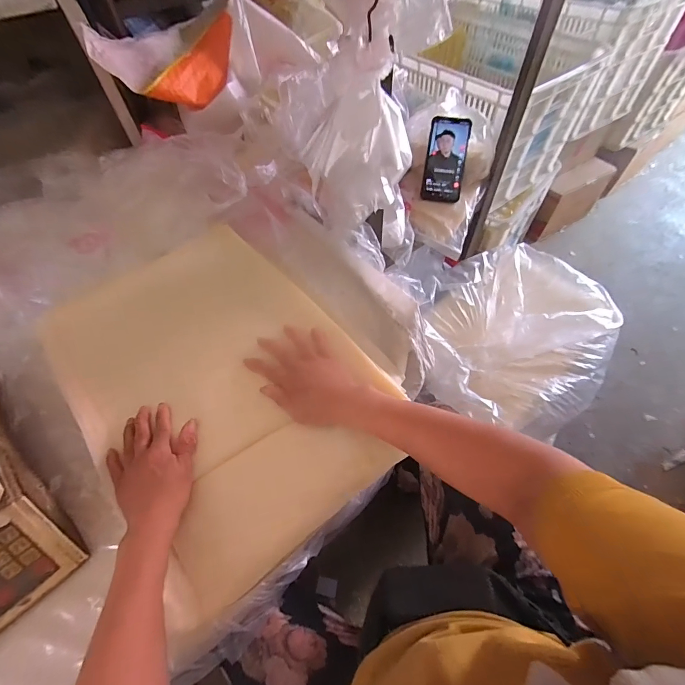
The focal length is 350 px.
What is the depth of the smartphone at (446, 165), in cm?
69.0
